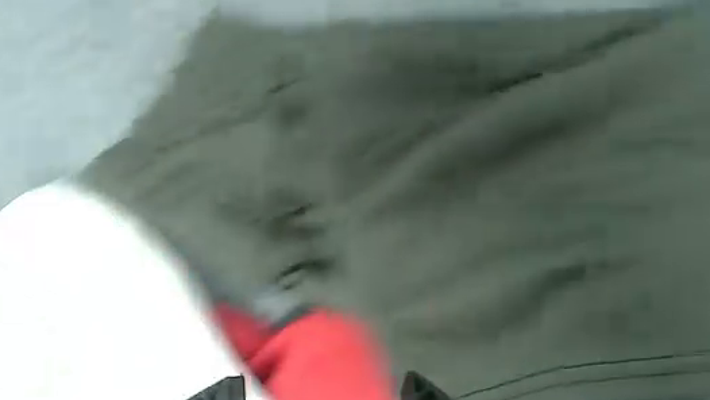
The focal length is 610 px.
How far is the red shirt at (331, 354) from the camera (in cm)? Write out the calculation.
Physical size: about 5.0 cm
Opposite edges: (270, 398), (366, 331)
Size in pixels = sqrt((366 - 270)^2 + (398 - 331)^2) = 117 px
Depth = focal length * physical size / size in pixels = 610 * 5.0 / 117 = 26.1 cm
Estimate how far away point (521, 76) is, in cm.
26.2
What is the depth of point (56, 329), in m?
0.28
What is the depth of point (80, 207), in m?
0.29
